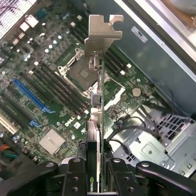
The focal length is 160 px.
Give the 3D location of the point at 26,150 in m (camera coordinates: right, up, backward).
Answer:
(-0.158, -0.116, -0.340)

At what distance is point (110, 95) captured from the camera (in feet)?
1.200

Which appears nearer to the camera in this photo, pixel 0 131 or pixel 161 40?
pixel 161 40

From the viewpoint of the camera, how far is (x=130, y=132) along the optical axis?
38.1 cm

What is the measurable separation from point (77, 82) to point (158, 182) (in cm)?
28.7

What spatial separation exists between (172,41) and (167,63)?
35 mm

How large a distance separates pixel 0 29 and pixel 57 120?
22.7 cm

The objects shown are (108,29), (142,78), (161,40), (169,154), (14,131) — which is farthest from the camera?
(142,78)

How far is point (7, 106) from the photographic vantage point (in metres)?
0.342

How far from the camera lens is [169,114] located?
0.383 m

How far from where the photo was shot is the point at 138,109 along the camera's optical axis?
38.4 cm

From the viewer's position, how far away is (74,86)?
13.92 inches

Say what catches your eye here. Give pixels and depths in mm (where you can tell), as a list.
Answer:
- motherboard (50, 94): 349 mm
- gpu (97, 118)
- drive cage (160, 143): 302 mm

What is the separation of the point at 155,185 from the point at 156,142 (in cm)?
21.4

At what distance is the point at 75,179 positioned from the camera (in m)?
0.081

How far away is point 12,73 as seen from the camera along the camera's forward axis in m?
0.342

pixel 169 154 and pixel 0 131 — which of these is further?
pixel 0 131

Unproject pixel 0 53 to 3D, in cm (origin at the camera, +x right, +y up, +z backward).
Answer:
(-19.8, 9.1, -31.4)
